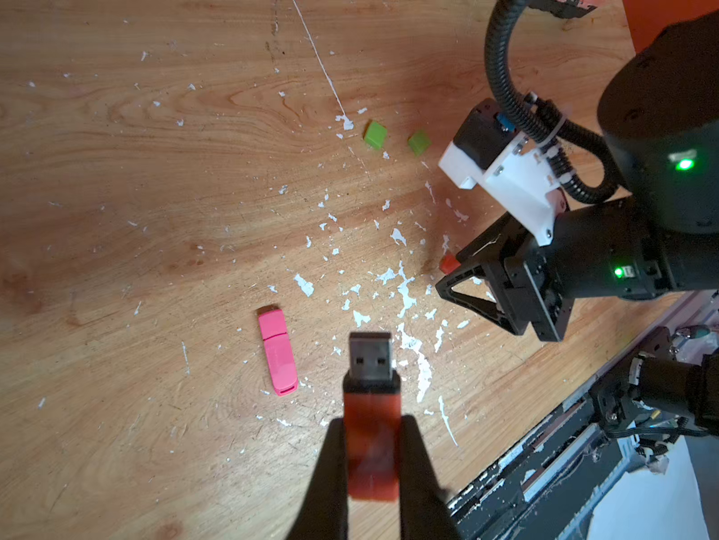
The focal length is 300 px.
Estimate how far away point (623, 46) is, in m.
0.48
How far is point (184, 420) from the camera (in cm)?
20.6
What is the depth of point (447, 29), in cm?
33.1
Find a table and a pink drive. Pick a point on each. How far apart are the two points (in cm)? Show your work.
Table: at (79, 234), depth ≈ 19.0 cm
Pink drive: at (278, 357), depth ≈ 22.6 cm
Difference across the image ≈ 14.1 cm
Depth difference = 22.6 - 19.0 = 3.6 cm
Straight-line distance = sqrt(difference across the image^2 + depth difference^2) = sqrt(14.1^2 + 3.6^2) = 14.6 cm
